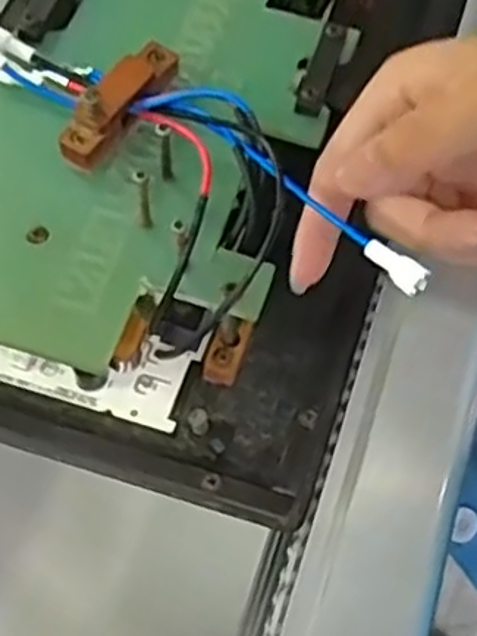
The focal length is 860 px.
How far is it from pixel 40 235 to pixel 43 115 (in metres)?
0.054

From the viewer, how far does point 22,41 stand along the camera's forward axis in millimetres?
354

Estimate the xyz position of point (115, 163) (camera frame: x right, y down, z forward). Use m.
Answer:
(-0.046, -0.057, 0.331)

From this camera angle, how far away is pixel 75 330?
293 millimetres

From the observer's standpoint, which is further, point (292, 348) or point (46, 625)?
point (46, 625)

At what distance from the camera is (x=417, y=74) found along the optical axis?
29.8cm

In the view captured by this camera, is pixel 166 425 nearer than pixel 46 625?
Yes

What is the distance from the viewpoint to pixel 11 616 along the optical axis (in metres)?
0.379

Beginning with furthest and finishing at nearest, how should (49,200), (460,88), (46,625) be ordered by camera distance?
(46,625) > (49,200) > (460,88)

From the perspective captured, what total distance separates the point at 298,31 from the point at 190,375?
14.8cm

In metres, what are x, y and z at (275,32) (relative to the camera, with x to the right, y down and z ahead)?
(0.015, -0.115, 0.365)

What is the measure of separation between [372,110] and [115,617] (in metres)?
0.239

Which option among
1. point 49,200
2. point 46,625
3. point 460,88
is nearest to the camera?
point 460,88

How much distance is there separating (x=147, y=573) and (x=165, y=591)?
0.45 inches

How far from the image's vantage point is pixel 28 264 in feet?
1.005

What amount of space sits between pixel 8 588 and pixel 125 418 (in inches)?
4.79

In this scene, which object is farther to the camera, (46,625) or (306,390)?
(46,625)

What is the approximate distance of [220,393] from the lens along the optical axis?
12.97 inches

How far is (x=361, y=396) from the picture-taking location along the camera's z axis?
0.337 metres

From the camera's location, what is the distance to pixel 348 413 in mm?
333

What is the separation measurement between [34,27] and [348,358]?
0.182m

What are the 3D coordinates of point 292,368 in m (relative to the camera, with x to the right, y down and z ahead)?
(0.021, 0.020, 0.338)

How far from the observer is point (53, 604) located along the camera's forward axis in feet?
1.248
